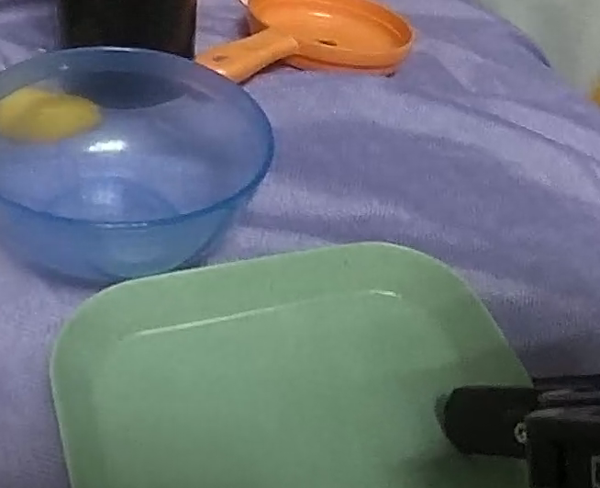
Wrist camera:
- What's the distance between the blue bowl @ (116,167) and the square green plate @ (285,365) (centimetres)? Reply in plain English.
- As the crow flies, the blue bowl @ (116,167) to the square green plate @ (285,365) is 11.3 cm.
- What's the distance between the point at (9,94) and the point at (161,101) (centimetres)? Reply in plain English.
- As the crow flies, the point at (9,94) to the point at (161,101) is 6.0 cm.
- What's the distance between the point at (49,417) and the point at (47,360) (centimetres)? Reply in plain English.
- As the crow flies, the point at (49,417) to the point at (47,360) is 2.1 cm.
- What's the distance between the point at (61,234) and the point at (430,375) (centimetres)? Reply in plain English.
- As the crow flies, the point at (61,234) to the point at (430,375) is 12.1 cm.
